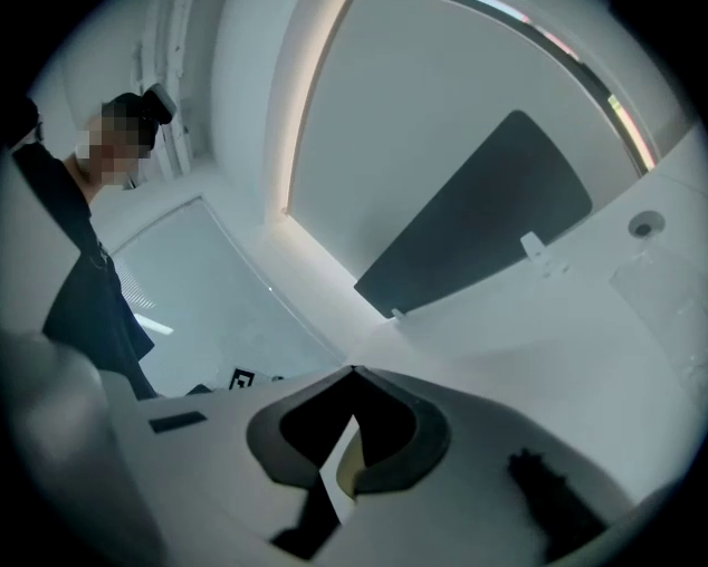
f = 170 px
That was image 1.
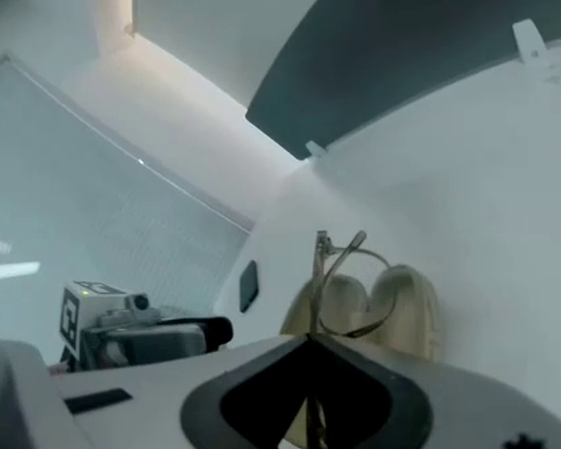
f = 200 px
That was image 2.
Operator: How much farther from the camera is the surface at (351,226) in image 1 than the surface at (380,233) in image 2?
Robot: 0.582 meters
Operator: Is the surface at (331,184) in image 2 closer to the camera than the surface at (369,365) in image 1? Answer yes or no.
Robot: yes
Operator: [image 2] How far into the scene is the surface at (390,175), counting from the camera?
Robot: ~0.269 meters
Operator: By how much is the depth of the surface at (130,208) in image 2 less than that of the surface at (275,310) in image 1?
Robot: 0.195 meters
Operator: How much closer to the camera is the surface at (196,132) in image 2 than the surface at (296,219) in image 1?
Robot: 0.286 meters
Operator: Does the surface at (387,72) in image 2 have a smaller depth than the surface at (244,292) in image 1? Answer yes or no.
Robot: yes
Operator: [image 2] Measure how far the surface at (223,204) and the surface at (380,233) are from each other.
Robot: ~0.700 meters
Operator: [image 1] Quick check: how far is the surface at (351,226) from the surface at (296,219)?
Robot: ~0.485 meters
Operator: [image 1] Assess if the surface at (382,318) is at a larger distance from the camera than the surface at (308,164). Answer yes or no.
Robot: yes
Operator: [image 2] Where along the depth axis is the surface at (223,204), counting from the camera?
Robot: ~0.824 meters
